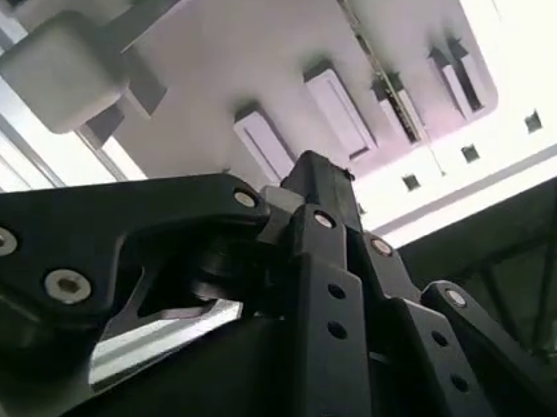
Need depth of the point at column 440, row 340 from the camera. It's about 3.8 in away.
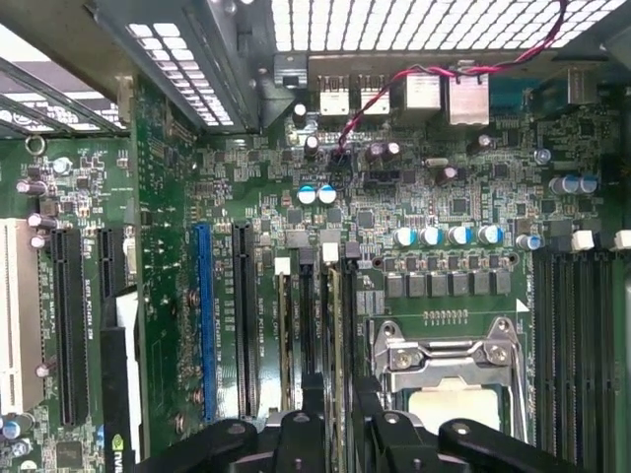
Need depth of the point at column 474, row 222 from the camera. It's about 7.4 in away.
